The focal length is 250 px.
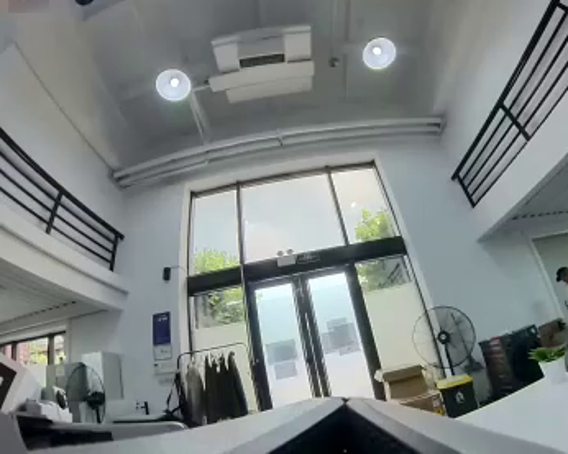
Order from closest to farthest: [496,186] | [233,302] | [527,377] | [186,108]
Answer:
[527,377] → [496,186] → [233,302] → [186,108]

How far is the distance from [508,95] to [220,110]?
457.3 centimetres

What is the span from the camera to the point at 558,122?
4.905 ft

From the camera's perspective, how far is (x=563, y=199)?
2.52 m

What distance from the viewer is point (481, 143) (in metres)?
2.96

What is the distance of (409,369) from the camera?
7.337ft

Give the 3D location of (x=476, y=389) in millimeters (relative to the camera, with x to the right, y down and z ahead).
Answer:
(2259, 1918, 1965)

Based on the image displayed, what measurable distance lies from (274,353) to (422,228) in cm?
283.4

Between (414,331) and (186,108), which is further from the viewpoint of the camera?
(186,108)

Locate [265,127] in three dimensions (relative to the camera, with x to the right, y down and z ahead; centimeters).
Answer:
(-38.7, -185.4, 470.2)

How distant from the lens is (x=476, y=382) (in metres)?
2.01

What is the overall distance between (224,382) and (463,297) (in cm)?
331.5

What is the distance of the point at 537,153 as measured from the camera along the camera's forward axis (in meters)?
1.83

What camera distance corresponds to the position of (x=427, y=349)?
8.835 ft

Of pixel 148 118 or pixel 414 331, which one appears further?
pixel 148 118

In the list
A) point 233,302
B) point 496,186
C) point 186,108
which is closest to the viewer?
point 496,186

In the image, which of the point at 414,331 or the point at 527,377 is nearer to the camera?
the point at 527,377

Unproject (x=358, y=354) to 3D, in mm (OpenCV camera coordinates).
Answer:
(941, 1691, 2886)

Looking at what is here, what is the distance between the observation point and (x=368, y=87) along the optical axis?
14.432 feet

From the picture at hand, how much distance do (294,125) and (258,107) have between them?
769 millimetres

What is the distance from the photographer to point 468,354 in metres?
2.20

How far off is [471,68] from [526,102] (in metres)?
1.28

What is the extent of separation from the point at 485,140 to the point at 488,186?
0.70 meters
